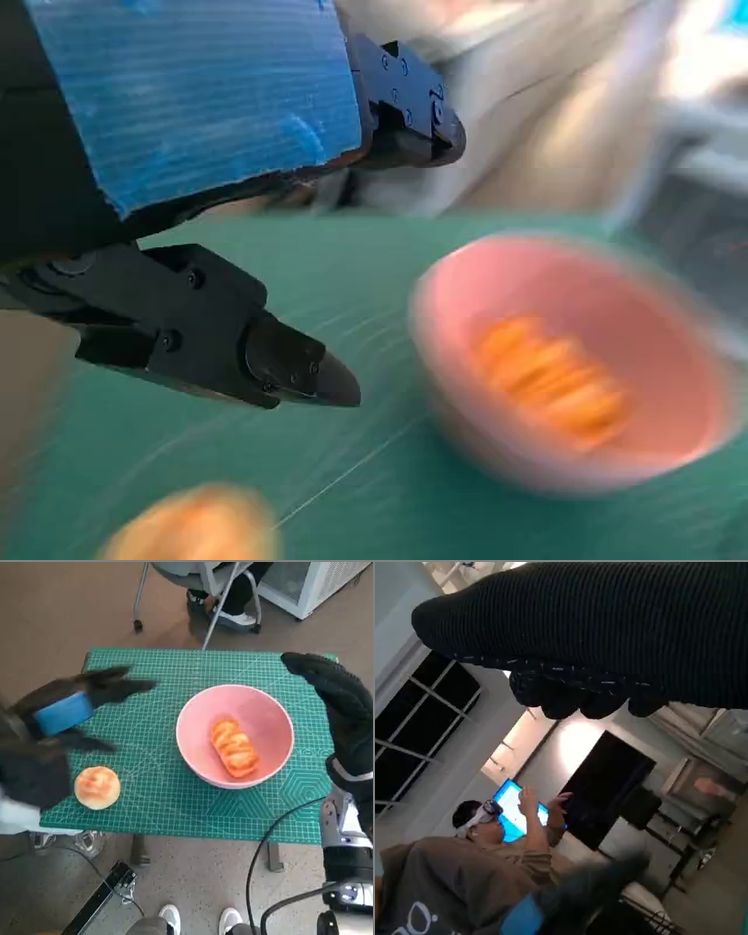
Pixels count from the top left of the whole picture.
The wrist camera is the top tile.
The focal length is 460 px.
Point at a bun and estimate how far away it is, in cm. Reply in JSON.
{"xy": [192, 526], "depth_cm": 23.2}
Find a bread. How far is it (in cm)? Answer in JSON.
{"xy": [550, 373], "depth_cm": 31.6}
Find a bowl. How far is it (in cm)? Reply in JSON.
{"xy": [573, 397], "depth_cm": 30.3}
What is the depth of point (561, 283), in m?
0.368
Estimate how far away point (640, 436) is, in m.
0.292
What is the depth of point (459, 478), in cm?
31.5
